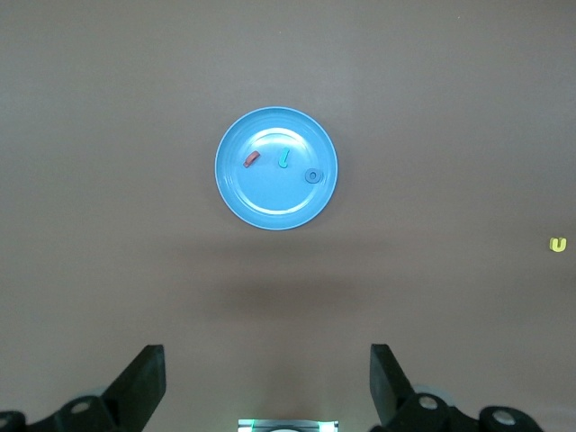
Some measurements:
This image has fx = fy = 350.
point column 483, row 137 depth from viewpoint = 57.7 centimeters
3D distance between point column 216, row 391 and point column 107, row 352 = 21.6 centimeters
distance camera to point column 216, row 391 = 66.0 centimeters
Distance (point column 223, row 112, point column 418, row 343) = 53.6 centimeters
